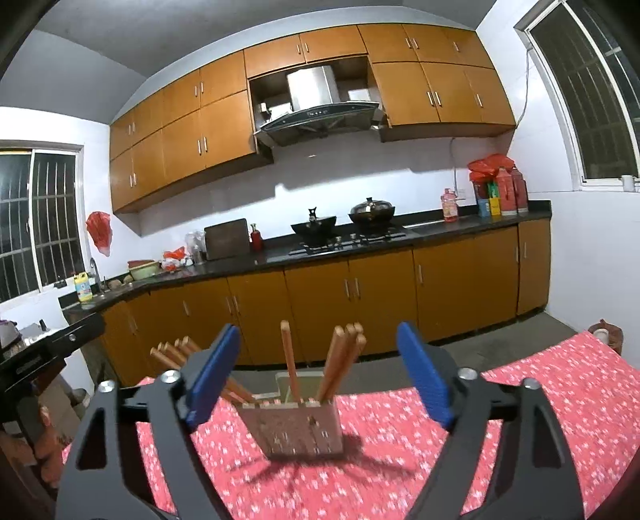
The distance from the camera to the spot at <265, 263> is 57.4 inches.
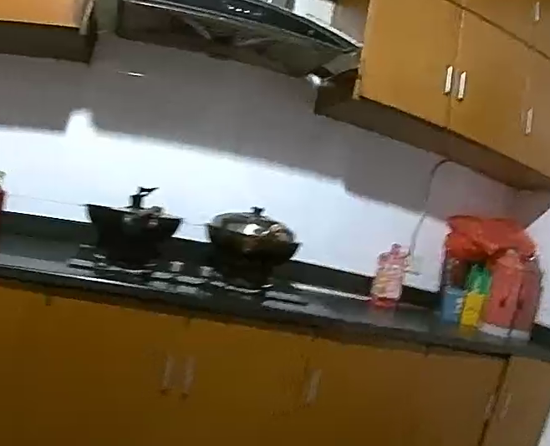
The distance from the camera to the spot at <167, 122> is 74.7 inches.
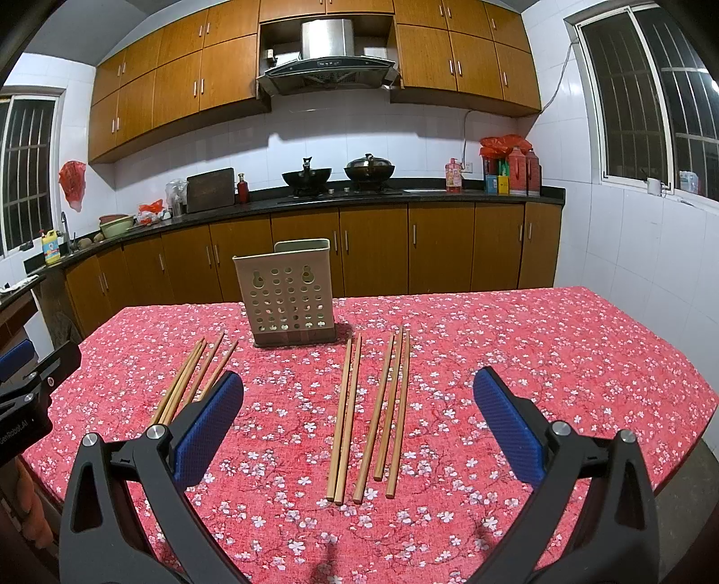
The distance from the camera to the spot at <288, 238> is 58.4 inches.
